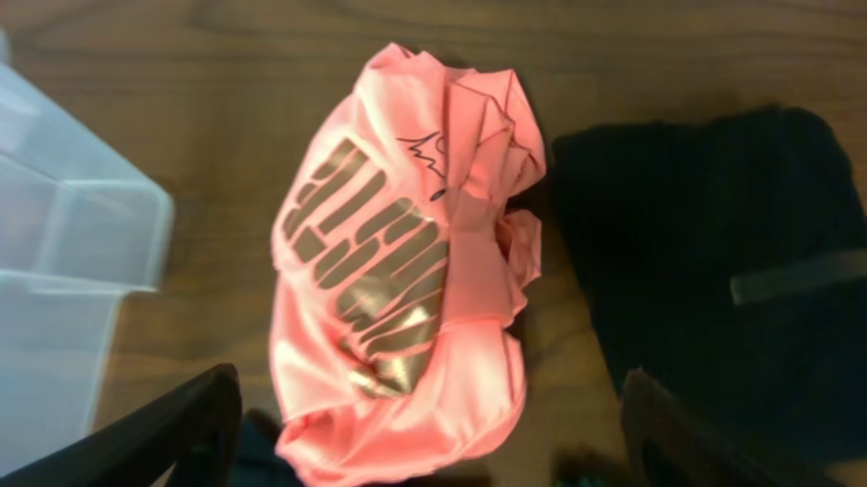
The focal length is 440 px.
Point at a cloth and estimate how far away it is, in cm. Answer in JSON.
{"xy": [408, 256], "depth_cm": 21.2}
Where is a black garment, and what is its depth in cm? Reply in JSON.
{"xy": [696, 204], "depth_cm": 21.4}
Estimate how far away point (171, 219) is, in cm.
27.7
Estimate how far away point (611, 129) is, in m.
0.234
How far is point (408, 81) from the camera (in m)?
0.235
